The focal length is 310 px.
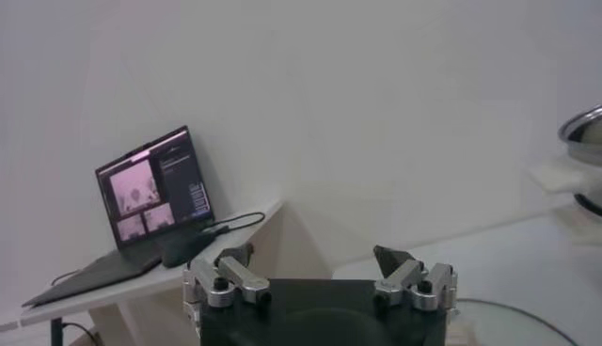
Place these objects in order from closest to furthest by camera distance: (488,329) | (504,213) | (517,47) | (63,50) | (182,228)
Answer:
(488,329) → (517,47) → (504,213) → (182,228) → (63,50)

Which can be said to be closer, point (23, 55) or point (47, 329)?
point (23, 55)

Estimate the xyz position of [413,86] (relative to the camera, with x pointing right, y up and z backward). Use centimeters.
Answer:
(23.9, 19.6, -65.9)

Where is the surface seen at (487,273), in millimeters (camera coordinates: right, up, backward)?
(318, -162, -525)

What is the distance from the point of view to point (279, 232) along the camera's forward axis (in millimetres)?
824

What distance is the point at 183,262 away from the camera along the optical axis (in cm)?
52.3

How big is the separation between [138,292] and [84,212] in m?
0.705

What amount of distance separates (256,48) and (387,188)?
1.495 feet

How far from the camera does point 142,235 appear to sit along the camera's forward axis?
2.897 ft

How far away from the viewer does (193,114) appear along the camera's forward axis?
2.723ft

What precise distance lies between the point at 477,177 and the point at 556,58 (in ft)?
0.844

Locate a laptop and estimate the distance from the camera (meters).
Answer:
[151,192], 0.866 meters

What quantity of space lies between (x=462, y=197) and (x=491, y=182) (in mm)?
65

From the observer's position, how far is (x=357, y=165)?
0.728m

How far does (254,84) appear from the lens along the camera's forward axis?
0.764m

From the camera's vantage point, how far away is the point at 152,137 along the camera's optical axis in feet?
2.898

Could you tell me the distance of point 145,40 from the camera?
0.832 m

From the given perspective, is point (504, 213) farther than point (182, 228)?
No
